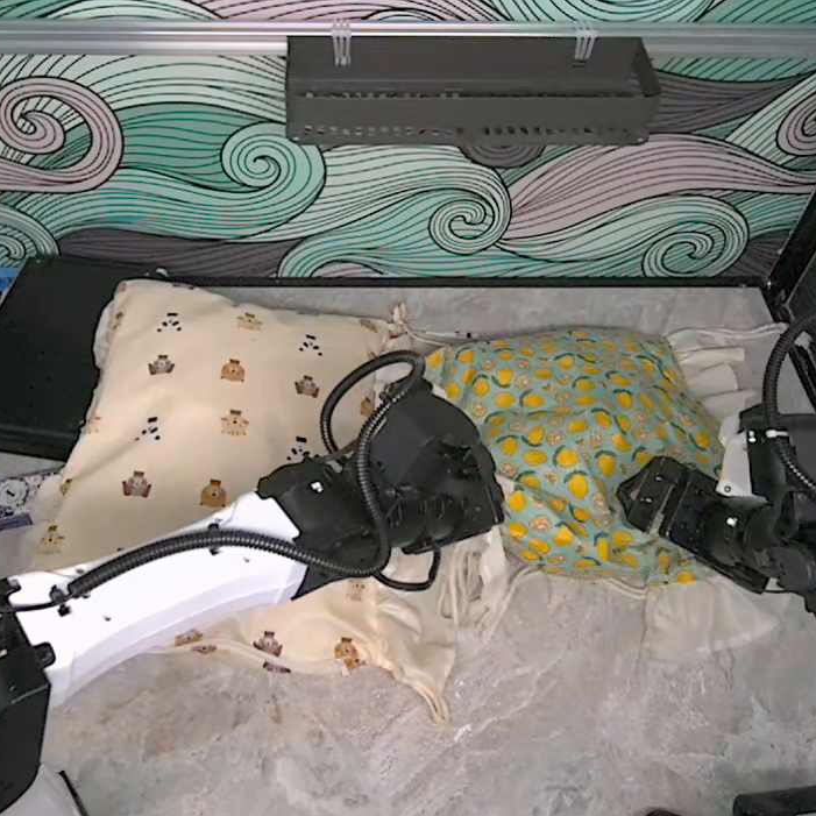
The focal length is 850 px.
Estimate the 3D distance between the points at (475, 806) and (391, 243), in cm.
72.9
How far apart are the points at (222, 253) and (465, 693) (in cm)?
68.7
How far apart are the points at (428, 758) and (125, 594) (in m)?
0.48
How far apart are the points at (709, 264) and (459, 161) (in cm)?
43.2
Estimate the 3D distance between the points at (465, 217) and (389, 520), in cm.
69.8
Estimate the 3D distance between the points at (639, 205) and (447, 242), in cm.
27.3
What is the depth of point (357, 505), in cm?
57.9
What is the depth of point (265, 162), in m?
1.14
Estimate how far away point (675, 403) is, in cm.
98.4
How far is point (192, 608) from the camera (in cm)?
50.5
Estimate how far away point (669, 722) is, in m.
0.84
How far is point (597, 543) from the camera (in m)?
0.82
